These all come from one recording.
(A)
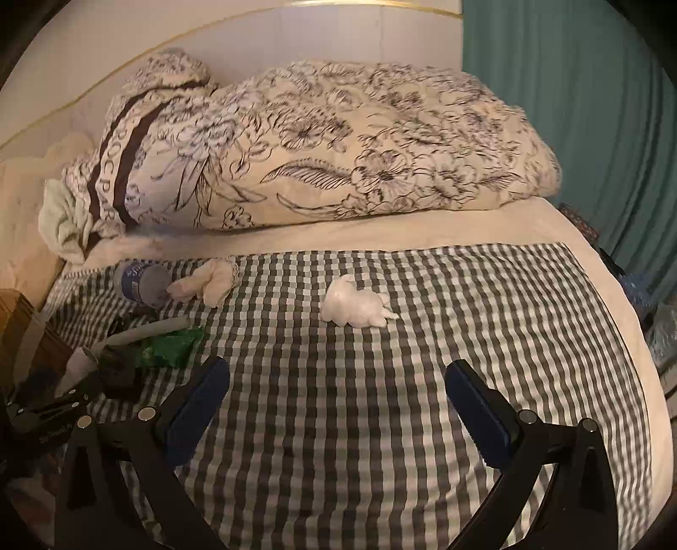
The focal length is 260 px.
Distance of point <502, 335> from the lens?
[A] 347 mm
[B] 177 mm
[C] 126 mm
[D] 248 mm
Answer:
[D]
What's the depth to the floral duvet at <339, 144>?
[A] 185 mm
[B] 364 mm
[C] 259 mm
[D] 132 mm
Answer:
[B]
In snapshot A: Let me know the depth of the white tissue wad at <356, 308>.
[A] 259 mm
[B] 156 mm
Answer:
[A]
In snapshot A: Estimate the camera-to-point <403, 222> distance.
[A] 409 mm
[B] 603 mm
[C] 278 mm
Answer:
[A]
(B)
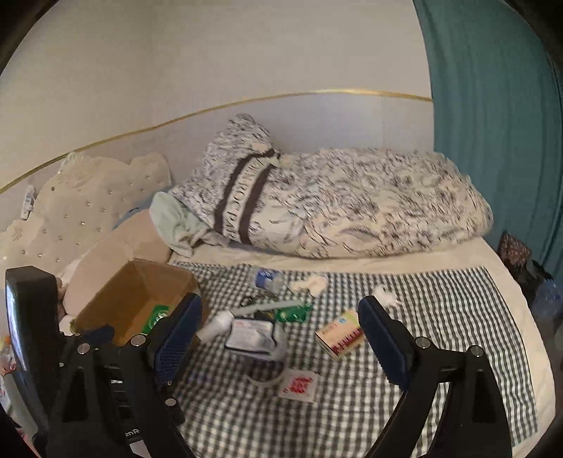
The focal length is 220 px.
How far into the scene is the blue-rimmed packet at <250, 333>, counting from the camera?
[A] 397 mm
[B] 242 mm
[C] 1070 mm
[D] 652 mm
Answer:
[A]
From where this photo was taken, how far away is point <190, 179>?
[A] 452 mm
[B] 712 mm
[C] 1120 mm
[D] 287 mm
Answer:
[C]
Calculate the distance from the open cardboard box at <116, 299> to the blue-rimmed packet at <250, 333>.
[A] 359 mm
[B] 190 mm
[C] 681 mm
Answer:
[A]
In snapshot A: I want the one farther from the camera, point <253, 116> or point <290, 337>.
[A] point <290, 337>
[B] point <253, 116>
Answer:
[B]
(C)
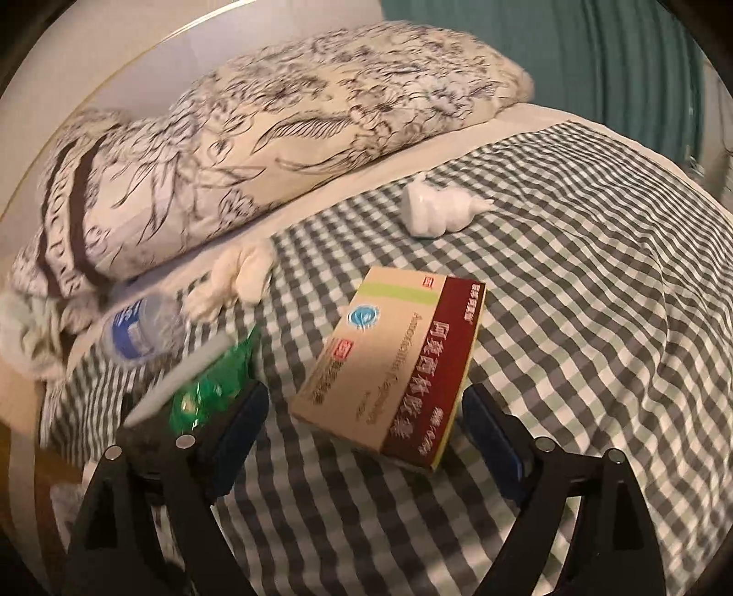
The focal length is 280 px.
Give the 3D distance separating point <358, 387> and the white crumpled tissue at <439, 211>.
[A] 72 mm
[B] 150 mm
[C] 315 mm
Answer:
[B]
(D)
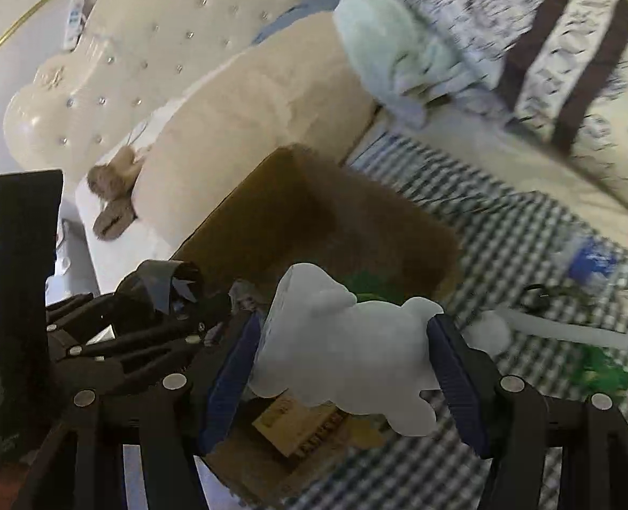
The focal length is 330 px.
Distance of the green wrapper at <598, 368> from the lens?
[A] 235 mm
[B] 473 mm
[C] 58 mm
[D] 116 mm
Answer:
[A]
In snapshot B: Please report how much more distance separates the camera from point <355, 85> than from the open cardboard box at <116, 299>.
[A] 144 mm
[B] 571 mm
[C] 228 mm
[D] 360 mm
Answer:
[B]
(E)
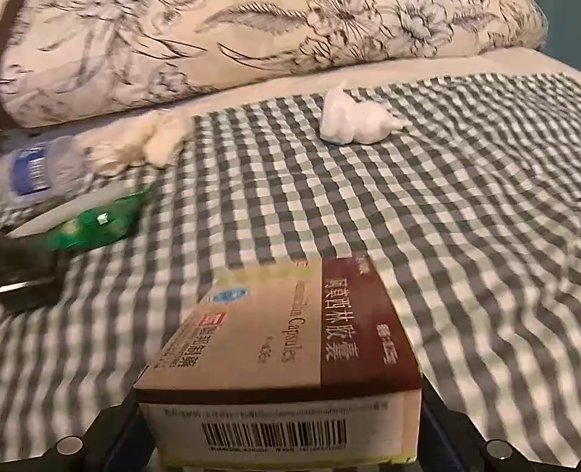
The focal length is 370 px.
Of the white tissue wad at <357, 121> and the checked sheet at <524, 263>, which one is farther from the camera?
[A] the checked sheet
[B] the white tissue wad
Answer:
[B]
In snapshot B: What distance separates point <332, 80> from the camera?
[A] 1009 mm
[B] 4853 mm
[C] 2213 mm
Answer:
[A]
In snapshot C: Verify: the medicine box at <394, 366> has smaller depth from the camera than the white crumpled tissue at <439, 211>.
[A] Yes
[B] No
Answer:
[A]
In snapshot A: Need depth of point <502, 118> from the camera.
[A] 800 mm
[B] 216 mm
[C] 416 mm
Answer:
[C]
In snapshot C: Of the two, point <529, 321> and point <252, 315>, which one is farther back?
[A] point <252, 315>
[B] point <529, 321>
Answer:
[A]
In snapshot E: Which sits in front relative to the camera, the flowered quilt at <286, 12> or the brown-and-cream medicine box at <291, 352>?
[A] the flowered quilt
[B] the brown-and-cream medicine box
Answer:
[B]
